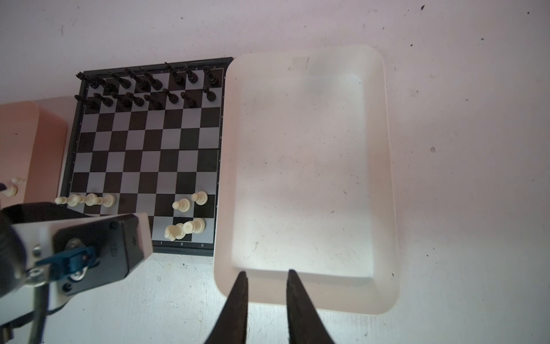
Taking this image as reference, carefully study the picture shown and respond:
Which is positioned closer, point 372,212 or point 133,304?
point 372,212

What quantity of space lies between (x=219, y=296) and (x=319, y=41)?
35.3 centimetres

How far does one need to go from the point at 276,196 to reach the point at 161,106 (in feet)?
0.669

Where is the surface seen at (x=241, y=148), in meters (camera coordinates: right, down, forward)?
(-0.033, -0.029, 0.267)

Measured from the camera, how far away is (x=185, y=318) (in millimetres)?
245

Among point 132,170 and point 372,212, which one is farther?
point 132,170

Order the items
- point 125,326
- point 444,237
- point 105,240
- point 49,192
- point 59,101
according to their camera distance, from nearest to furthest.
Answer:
point 105,240
point 444,237
point 125,326
point 49,192
point 59,101

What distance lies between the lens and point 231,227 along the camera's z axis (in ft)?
0.818

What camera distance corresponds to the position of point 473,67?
0.242 meters

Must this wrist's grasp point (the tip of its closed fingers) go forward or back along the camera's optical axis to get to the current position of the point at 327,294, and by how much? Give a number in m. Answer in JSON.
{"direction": "forward", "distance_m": 0.114}

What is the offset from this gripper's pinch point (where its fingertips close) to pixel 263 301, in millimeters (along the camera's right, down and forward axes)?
(-1, 74, 103)

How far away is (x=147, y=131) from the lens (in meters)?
0.273

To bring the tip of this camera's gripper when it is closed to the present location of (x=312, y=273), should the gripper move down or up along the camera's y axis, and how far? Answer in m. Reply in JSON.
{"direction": "down", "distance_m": 0.064}

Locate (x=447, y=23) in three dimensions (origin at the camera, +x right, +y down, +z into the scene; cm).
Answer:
(24.2, -18.3, 25.6)

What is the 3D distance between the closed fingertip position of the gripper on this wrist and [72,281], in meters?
0.097

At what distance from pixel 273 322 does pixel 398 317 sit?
139mm

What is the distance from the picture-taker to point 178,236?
0.229 meters

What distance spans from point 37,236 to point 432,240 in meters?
0.326

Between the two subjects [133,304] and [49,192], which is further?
[49,192]

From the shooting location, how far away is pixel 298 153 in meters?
0.253

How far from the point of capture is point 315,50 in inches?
9.23

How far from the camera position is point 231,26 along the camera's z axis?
0.307 m

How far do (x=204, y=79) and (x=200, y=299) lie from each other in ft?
0.904

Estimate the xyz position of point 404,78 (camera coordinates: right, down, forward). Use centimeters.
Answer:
(18.3, -11.4, 25.3)

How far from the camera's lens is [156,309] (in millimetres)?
252

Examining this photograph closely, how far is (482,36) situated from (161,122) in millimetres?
436

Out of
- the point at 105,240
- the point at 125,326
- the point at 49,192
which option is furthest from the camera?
the point at 49,192
